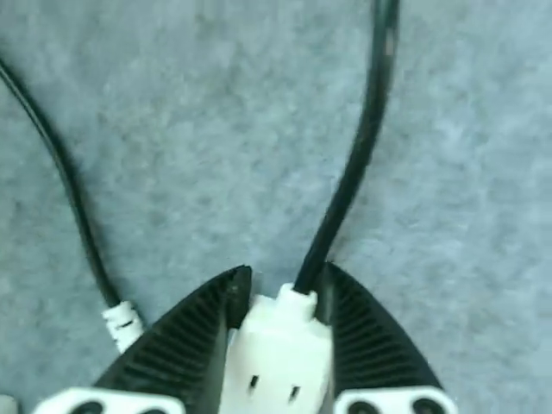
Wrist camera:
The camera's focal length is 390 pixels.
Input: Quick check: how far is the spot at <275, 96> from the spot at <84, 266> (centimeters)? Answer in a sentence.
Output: It's about 8.6 centimeters.
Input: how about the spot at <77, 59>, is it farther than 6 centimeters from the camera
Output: Yes
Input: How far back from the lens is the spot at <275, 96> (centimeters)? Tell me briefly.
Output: 10.9 centimeters, roughly.
